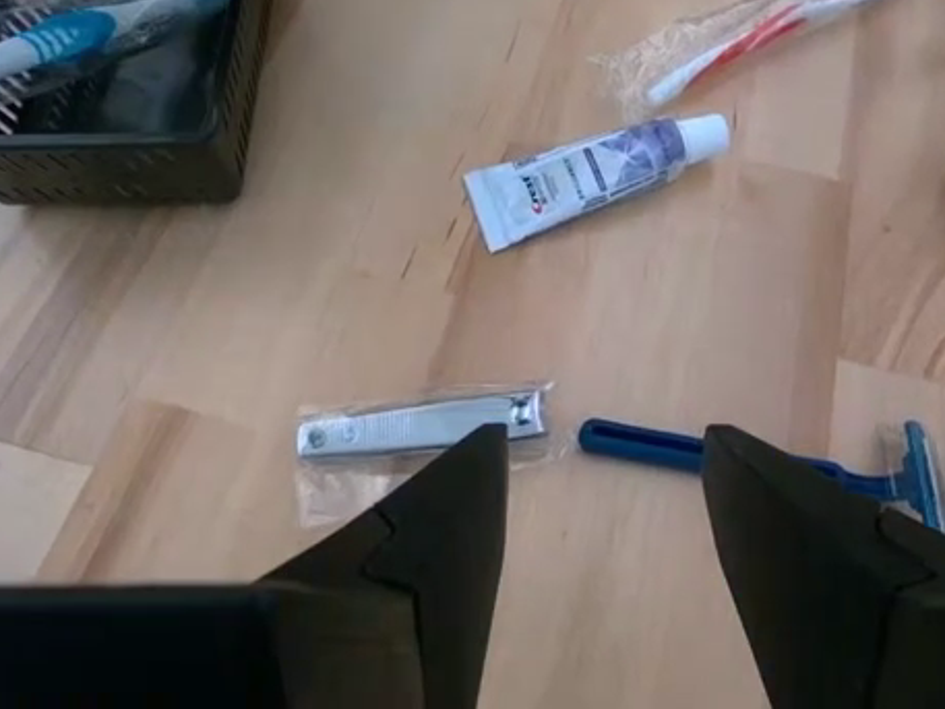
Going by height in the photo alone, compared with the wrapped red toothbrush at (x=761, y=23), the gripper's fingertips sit lower.
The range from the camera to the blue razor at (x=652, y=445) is 8.6 inches.
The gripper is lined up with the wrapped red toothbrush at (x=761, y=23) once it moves 3.2 inches right and 3.4 inches up.
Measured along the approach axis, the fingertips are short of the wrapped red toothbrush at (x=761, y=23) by 8.9 inches.
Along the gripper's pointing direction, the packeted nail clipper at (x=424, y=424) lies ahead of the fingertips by 3.7 inches.
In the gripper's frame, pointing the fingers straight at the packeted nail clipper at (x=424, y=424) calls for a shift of 2.0 inches left and 1.6 inches down.
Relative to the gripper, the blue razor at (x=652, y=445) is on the right.
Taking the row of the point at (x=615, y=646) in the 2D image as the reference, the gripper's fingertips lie above it.
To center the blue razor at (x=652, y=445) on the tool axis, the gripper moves 0.9 inches right and 2.0 inches down.
